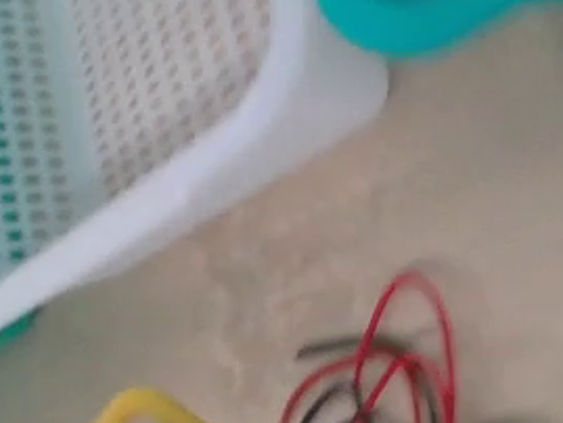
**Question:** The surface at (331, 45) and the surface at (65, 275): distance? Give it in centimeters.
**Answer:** 12.2

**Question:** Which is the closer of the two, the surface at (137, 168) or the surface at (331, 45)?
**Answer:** surface at (331, 45)

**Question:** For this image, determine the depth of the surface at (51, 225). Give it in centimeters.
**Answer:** 42.7

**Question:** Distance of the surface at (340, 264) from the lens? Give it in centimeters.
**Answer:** 33.7

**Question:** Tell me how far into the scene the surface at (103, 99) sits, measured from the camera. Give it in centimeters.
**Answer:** 44.7

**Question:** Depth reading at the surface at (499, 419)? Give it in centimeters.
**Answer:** 28.4

